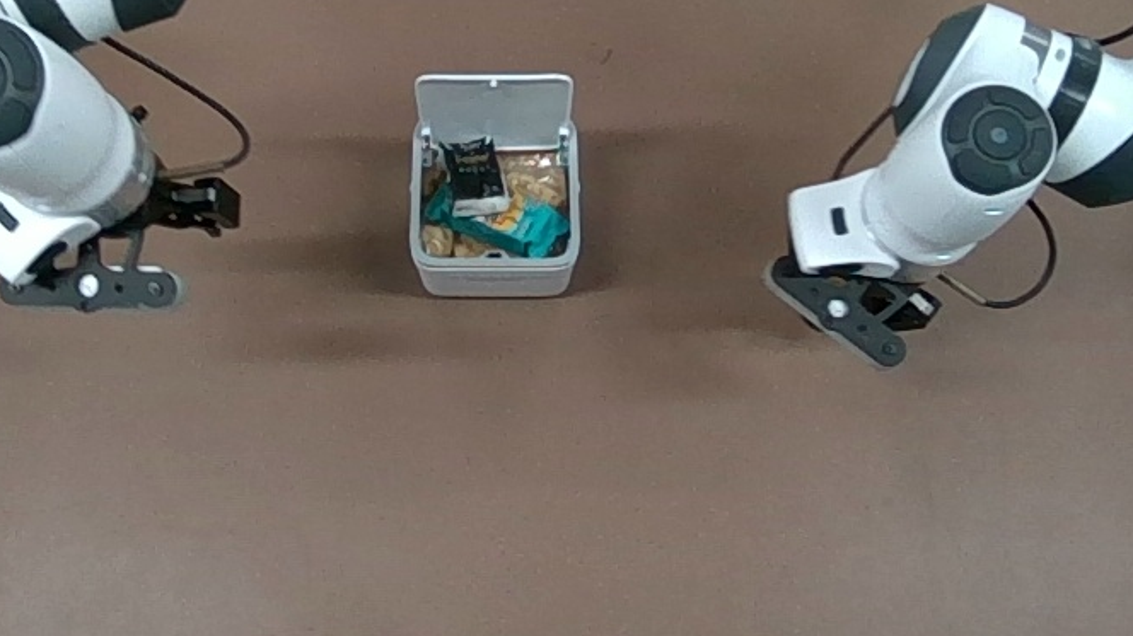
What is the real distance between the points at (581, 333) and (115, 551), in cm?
47.9
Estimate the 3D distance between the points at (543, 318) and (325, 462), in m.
0.25
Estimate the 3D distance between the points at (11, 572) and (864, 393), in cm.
81.0
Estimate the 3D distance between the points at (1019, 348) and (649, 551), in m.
0.41
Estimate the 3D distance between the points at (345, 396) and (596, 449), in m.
0.24
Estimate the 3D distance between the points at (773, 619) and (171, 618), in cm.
53.9
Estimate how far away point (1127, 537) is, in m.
1.02
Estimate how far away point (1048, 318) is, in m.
1.09
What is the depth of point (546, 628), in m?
1.00
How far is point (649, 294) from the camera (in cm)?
110.6
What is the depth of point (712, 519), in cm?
103.0
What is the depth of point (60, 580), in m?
1.02
